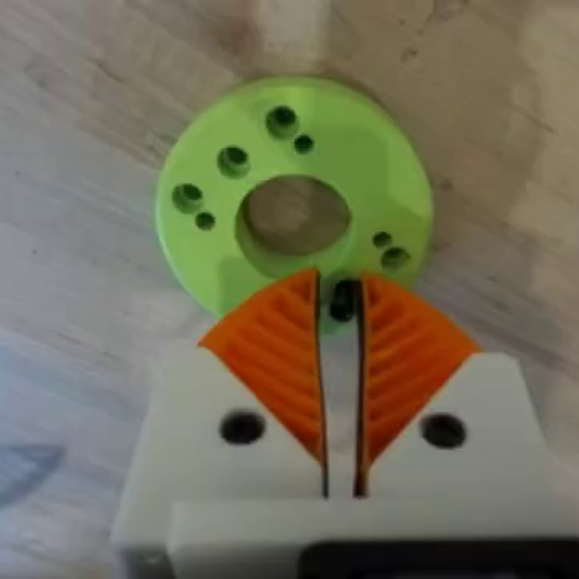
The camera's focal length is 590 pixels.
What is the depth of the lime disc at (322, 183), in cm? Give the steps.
Physical size ~ 8.6 cm
Edge pixels: (153, 211), (423, 167)
Size in the image = sqrt((423 - 153)**2 + (211 - 167)**2) = 274 px
Distance from the camera = focal length * physical size / size in the image = 590 * 8.6 / 274 = 18.5 cm
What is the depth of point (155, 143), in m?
0.195
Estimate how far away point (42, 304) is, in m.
0.226
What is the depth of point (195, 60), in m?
0.182
